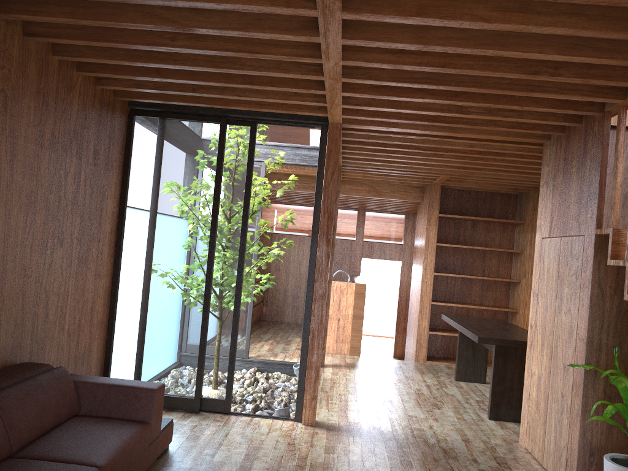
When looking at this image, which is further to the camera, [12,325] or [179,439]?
[179,439]

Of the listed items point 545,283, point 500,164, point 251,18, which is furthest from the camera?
point 500,164

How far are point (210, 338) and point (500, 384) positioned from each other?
2.48 meters

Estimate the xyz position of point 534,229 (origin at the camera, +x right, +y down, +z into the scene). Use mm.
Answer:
(2575, -109, 6618)

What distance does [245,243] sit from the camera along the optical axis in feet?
13.8

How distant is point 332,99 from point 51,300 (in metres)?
2.15

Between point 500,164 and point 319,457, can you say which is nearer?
point 319,457

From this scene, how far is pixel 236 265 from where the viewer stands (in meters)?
4.22

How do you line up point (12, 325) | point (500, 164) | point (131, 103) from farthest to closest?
1. point (500, 164)
2. point (131, 103)
3. point (12, 325)

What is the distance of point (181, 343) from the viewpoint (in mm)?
4174

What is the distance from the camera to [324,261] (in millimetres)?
4113

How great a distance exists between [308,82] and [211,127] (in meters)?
1.16

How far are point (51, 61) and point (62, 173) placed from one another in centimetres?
66

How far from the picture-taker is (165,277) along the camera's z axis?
4188 mm

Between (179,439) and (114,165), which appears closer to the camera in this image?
(179,439)

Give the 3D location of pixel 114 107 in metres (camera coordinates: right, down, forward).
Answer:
(-1.52, -0.96, 3.96)

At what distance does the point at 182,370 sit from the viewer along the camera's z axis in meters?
4.17

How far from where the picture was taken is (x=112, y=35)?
9.22 ft

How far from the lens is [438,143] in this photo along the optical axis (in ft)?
15.1

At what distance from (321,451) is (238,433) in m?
0.61

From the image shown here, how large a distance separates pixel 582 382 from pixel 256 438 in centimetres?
212

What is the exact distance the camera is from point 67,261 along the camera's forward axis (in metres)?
3.48

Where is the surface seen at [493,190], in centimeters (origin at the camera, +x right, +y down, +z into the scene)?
(226, -64, 721)
